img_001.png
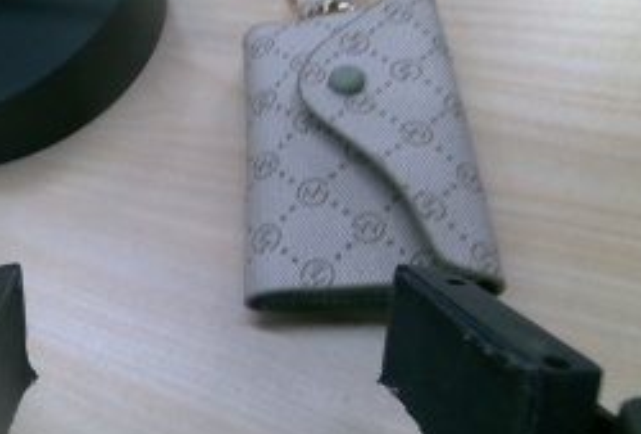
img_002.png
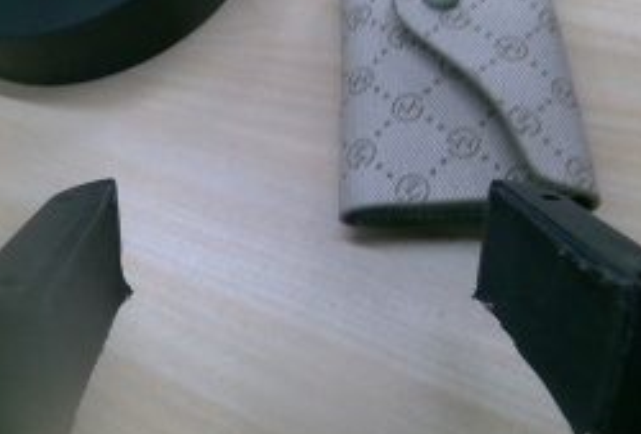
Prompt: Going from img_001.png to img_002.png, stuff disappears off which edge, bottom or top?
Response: top

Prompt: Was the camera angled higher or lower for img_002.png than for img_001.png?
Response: lower

